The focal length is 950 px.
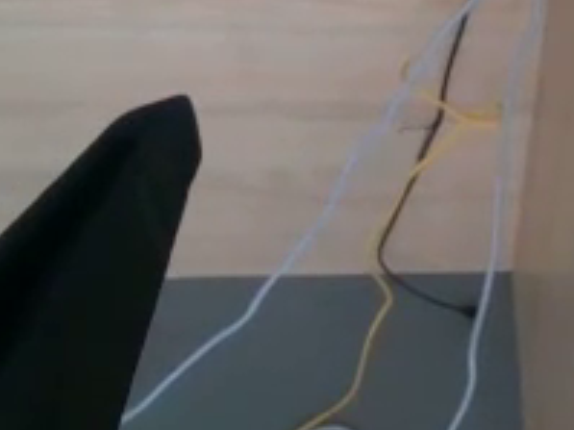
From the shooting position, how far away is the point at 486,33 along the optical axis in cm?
90.9

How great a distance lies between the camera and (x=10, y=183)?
3.924 feet

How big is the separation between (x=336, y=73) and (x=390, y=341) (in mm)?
373

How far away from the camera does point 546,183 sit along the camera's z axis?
2.872 feet

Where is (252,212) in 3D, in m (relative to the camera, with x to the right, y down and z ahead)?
(-0.036, -0.003, 1.185)

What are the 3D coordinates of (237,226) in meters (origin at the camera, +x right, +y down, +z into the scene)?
(-0.054, 0.014, 1.209)

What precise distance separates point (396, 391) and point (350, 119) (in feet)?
1.13

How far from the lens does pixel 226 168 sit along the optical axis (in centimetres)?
112.9

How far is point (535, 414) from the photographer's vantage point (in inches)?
39.53

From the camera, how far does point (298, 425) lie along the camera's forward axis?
3.765ft

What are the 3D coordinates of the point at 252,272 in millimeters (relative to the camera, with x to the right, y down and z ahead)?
(-38, 76, 1285)

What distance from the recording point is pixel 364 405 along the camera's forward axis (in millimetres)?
1148

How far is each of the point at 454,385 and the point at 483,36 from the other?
0.45 meters

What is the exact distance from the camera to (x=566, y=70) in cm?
74.4

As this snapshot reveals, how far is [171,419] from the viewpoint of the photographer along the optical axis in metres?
1.18
